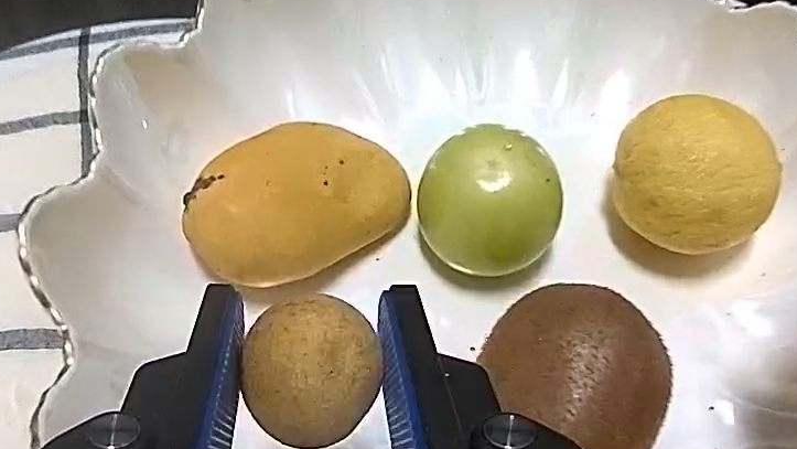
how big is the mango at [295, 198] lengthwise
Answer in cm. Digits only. 7.3
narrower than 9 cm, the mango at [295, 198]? Yep.
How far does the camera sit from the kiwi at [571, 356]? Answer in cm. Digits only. 15.2
